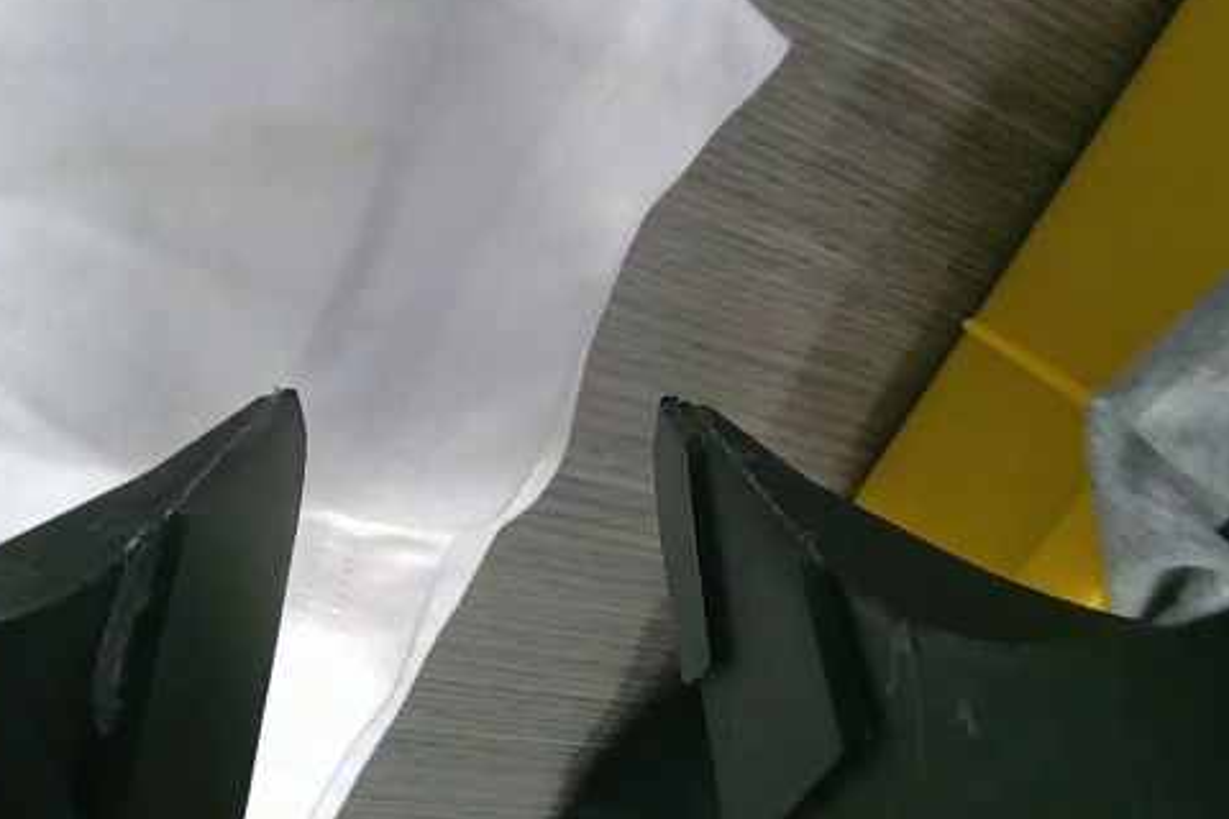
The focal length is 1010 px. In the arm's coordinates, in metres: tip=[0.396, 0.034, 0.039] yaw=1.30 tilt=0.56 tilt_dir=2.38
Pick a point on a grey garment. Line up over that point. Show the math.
Grey garment: at (1204, 431)
Where the gripper would land: (443, 362)
Offset right in the image ≈ 0.083 m
Offset up in the image ≈ 0.013 m (measured parallel to the ground, though from here the point appears below the landing spot)
Image right, in the arm's axes = (cos(yaw), sin(yaw)) = (cos(1.30), sin(1.30)) = (0.267, 0.964)
Image up, in the arm's axes = (-sin(yaw), cos(yaw)) = (-0.964, 0.267)
Move = offset right · image right + offset up · image up = 0.083 · (0.267, 0.964) + 0.013 · (-0.964, 0.267) = (0.010, 0.083) m
Goal = tip + move = (0.396, 0.034) + (0.010, 0.083) = (0.406, 0.117) m
Distance to move = √(0.010² + 0.083²) = 0.084 m
Lined up to begin with (within 0.02 m)? 0.084 ≥ 0.02, so no
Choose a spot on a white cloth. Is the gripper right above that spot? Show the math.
White cloth: at (165, 60)
Where the gripper would land: (443, 362)
Offset right in the image ≈ -0.040 m
Offset up in the image ≈ 0.053 m
Image right, in the arm's axes = (cos(yaw), sin(yaw)) = (cos(1.30), sin(1.30)) = (0.267, 0.964)
Image up, in the arm's axes = (-sin(yaw), cos(yaw)) = (-0.964, 0.267)
Move = offset right · image right + offset up · image up = -0.040 · (0.267, 0.964) + 0.053 · (-0.964, 0.267) = (-0.062, -0.024) m
Goal = tip + move = (0.396, 0.034) + (-0.062, -0.024) = (0.334, 0.010) m
Distance to move = √((-0.062)² + (-0.024)²) = 0.066 m
Lined up (within 0.02 m)? 0.066 ≥ 0.02, so no
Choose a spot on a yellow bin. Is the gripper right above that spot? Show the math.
Yellow bin: at (1199, 167)
Where the gripper would land: (443, 362)
Offset right in the image ≈ 0.119 m
Offset up in the image ≈ 0.034 m
Image right, in the arm's axes = (cos(yaw), sin(yaw)) = (cos(1.30), sin(1.30)) = (0.267, 0.964)
Image up, in the arm's axes = (-sin(yaw), cos(yaw)) = (-0.964, 0.267)
Move = offset right · image right + offset up · image up = 0.119 · (0.267, 0.964) + 0.034 · (-0.964, 0.267) = (-0.001, 0.124) m
Goal = tip + move = (0.396, 0.034) + (-0.001, 0.124) = (0.395, 0.158) m
Distance to move = √((-0.001)² + 0.124²) = 0.124 m
Lined up (within 0.02 m)? 0.124 ≥ 0.02, so no
